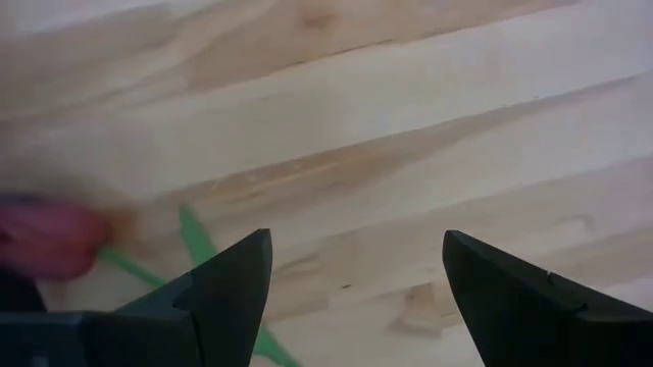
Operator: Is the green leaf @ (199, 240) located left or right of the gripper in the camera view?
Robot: Left
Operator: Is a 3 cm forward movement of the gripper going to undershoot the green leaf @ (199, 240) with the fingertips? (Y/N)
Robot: Y
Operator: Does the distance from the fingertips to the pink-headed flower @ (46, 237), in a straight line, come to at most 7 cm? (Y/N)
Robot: N
